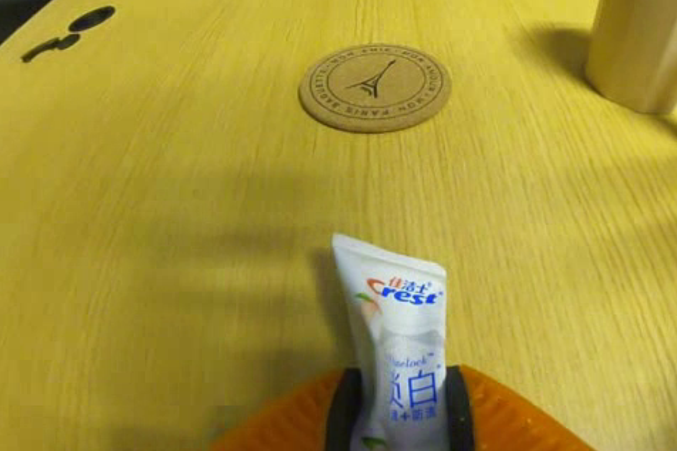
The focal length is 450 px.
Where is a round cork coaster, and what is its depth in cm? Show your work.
Location: (379, 86)
Opposite edges: (300, 88), (448, 88)
Apparent size = 448 - 300 = 148 px
Actual size ≈ 8.6 cm
Distance from the camera = focal length * actual size / apparent size = 450 * 8.6 / 148 = 26.1 cm
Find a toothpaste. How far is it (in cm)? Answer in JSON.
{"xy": [390, 282], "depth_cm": 14.2}
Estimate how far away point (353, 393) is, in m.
0.119
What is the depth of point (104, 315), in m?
0.157
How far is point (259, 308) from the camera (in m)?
0.165
